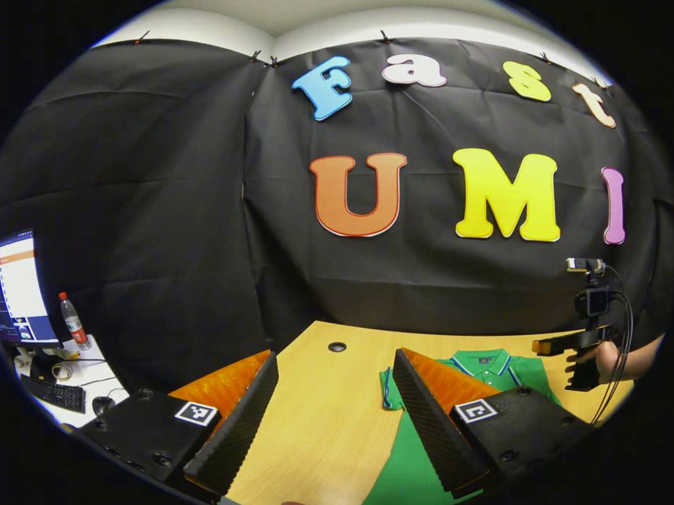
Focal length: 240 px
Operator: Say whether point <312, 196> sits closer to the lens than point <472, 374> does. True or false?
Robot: False.
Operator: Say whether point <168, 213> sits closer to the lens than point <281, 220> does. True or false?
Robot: True.
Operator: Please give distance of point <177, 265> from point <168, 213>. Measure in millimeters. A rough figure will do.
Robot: 182 mm.
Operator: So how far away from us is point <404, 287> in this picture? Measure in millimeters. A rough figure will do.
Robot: 696 mm.
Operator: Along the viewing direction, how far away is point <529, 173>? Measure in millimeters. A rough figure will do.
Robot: 506 mm.
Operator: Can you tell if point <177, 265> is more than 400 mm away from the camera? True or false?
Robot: True.
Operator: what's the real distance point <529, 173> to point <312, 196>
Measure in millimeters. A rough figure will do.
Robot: 734 mm.
